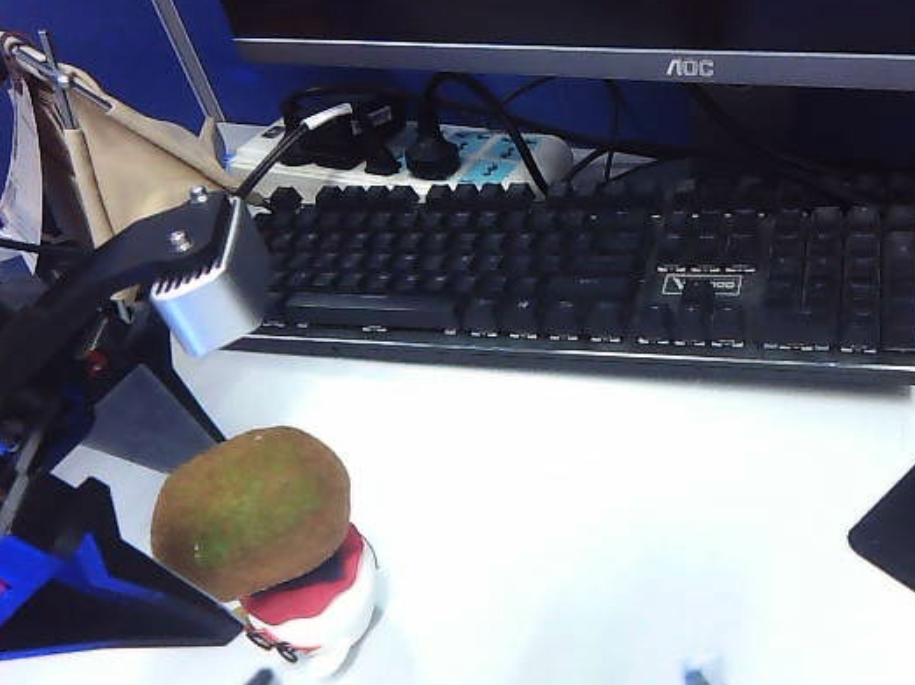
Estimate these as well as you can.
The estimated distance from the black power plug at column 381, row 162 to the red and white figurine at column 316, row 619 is 37.7cm.
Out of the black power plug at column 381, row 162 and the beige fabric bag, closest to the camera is the beige fabric bag.
